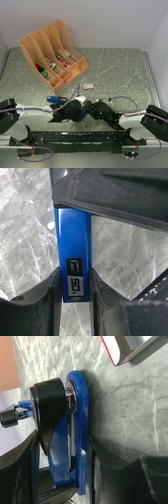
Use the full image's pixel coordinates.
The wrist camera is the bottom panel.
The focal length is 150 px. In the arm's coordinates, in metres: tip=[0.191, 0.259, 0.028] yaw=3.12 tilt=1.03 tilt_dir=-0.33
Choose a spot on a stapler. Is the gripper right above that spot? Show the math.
Stapler: at (79, 406)
Going straight down, the gripper lands at: (84, 430)
Error right in the image ~ 0.012 m (measured parallel to the ground, though from here the point appears left of the landing spot)
Error up in the image ~ 0.040 m
Image right, in the arm's axes = (cos(yaw), sin(yaw)) = (cos(3.12), sin(3.12)) = (-1.000, 0.022)
Image up, in the arm's axes = (-sin(yaw), cos(yaw)) = (-0.022, -1.000)
Move = error right * image right + error up * image up = 0.012 * (-1.000, 0.022) + 0.040 * (-0.022, -1.000) = (-0.013, -0.040) m
Target = tip + move = (0.191, 0.259) + (-0.013, -0.040) = (0.178, 0.219) m
Length of the move = sqrt((-0.013)**2 + (-0.040)**2) = 0.042 m
Lined up (within 0.02 m)? 0.042 >= 0.02, so no
